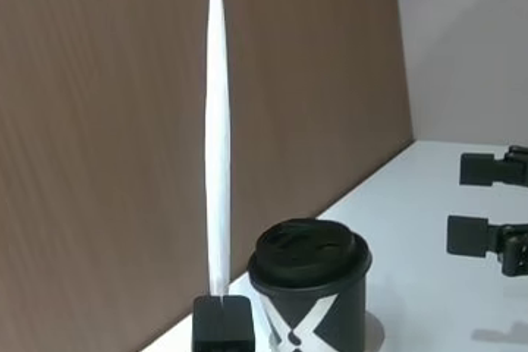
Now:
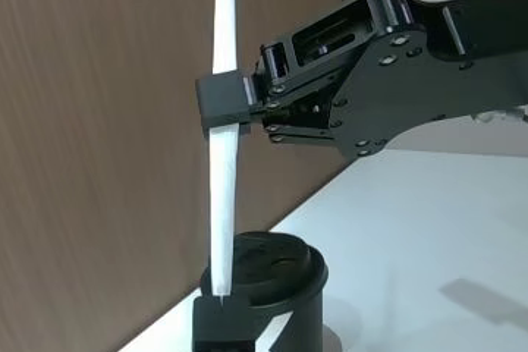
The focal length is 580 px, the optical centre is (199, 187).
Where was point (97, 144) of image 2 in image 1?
[149, 134]
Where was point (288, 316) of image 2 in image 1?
[332, 298]
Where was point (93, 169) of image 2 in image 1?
[145, 157]
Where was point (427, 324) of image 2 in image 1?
[470, 312]
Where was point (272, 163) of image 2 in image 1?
[317, 153]
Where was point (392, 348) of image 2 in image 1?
[434, 334]
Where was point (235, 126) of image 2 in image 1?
moved
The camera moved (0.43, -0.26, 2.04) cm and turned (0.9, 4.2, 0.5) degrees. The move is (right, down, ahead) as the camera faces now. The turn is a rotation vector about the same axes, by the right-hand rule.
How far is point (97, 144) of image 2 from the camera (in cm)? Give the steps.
In image 1: (149, 134)
Lens distortion: small
Corrected for the turn = (149, 134) rotated by (-0.9, -4.2, -0.5) degrees = (105, 143)
Shift in x = 105 − 97 = 8 px, too small to triangulate
Depth by eye ≈ 48.9 cm
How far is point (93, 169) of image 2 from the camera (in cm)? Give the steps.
In image 1: (145, 157)
Lens distortion: small
Corrected for the turn = (145, 157) rotated by (-0.9, -4.2, -0.5) degrees = (102, 167)
Shift in x = 102 − 93 = 9 px, too small to triangulate
Depth by eye ≈ 48.8 cm
